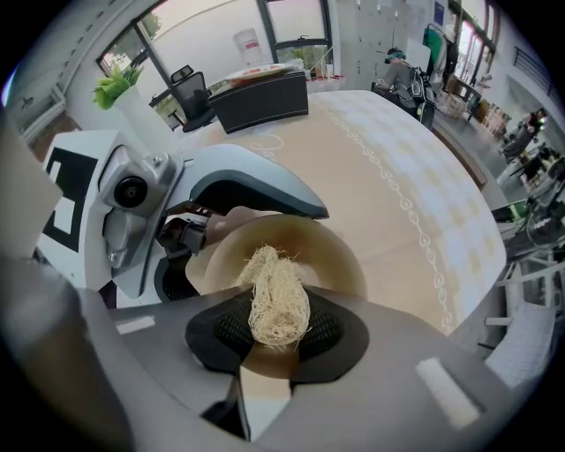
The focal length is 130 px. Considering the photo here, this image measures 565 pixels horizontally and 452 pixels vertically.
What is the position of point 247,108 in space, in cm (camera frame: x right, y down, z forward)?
(-7.3, -24.0, 23.1)

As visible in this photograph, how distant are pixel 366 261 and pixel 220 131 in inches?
16.41

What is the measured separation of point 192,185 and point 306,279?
126mm

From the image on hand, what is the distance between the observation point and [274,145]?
22.4cm

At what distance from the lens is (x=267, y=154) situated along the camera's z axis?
0.216 meters

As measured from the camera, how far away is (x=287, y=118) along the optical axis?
26.0 centimetres

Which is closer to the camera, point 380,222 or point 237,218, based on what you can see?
point 380,222

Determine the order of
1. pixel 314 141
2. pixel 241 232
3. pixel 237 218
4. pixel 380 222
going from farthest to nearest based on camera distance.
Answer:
pixel 314 141
pixel 237 218
pixel 380 222
pixel 241 232

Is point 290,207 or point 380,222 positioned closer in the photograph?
point 290,207

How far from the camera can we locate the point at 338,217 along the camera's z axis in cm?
14.7

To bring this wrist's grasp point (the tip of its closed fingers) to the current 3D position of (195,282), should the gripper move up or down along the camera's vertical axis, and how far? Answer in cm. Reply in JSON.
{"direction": "down", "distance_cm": 2.6}

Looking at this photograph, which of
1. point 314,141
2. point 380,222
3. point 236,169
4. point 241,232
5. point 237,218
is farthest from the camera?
point 314,141

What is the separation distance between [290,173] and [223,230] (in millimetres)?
123

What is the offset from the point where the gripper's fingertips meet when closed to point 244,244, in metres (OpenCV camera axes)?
(-0.026, -0.031, 0.006)

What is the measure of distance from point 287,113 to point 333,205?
24.6 centimetres

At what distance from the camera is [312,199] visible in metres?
0.091

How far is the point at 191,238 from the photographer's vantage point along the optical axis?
12.3cm

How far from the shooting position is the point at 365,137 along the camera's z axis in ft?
0.649

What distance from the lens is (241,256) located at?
0.375 ft

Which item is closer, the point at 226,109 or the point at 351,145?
the point at 351,145

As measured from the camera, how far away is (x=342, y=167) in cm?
17.6

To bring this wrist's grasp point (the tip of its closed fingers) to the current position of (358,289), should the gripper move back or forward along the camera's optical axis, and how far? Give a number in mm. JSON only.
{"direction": "back", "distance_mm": 27}

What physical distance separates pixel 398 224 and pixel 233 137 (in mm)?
348

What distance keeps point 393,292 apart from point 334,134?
0.842 ft

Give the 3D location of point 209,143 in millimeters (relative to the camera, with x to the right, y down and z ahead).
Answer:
(-180, -192, 283)

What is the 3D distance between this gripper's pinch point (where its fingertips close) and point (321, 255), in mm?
47

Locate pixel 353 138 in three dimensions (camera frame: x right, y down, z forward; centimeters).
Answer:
(12.9, -14.8, 20.0)
